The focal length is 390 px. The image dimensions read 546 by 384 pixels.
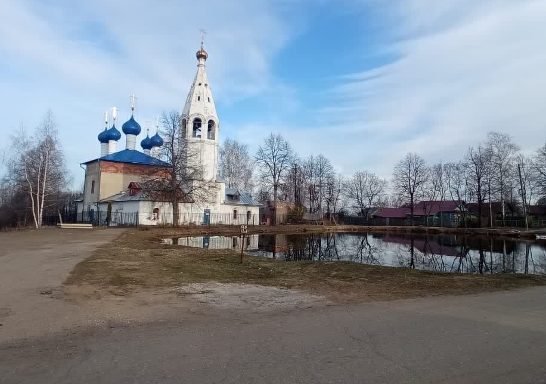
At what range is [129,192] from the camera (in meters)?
42.1

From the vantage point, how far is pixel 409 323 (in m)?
6.29

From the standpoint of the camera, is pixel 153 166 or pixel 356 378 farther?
pixel 153 166

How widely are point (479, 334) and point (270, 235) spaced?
35.7m

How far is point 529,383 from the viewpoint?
13.5 ft

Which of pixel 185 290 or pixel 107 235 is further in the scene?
pixel 107 235

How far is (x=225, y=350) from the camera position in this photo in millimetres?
5085

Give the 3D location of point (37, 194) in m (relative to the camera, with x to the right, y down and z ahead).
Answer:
(-21.12, 0.21, 35.40)

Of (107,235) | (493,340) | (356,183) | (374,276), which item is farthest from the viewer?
(356,183)

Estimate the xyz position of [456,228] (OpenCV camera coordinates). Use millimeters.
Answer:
(23619, 4695, 49628)

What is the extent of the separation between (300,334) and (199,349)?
4.89 ft

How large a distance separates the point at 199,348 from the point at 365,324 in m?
2.66

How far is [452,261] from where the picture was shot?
21966mm

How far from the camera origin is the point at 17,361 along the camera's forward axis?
190 inches

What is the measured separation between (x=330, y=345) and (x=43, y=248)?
16.3m

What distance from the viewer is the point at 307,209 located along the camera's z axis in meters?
63.3

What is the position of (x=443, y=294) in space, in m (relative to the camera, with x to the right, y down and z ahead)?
(3.83, 2.30, 8.74)

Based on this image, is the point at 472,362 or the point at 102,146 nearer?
the point at 472,362

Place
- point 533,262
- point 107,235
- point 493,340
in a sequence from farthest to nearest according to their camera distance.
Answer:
point 107,235
point 533,262
point 493,340

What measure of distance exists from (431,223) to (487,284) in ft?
184

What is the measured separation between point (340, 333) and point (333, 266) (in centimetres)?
822

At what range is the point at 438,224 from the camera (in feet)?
203

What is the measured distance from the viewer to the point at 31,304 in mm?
7541
